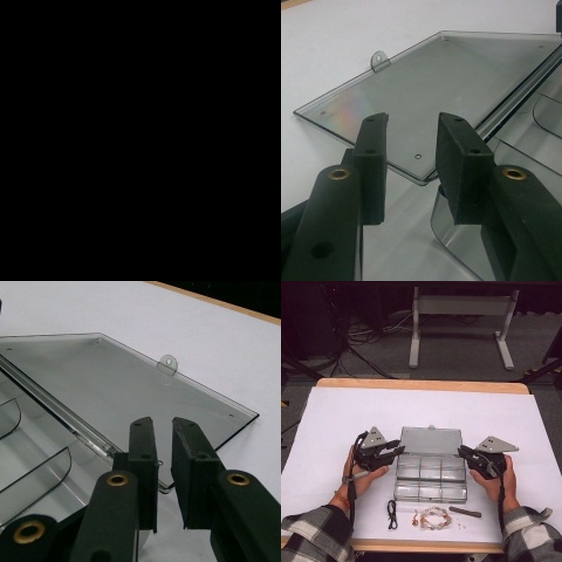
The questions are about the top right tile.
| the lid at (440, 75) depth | 232 millimeters |
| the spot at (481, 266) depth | 125 millimeters |
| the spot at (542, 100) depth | 214 millimeters |
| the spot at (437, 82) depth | 225 millimeters |
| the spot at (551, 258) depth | 46 millimeters |
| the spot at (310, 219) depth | 55 millimeters |
